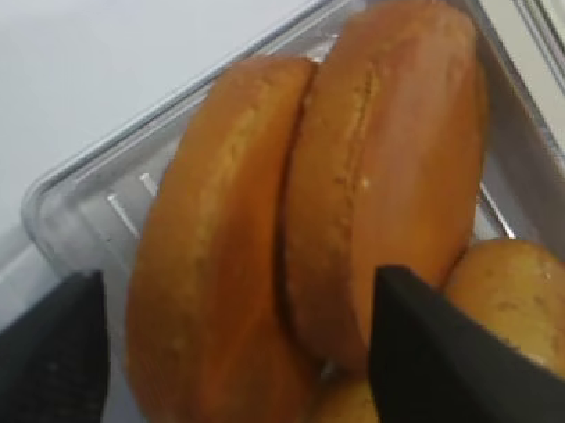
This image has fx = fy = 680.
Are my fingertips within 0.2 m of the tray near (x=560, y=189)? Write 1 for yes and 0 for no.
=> 1
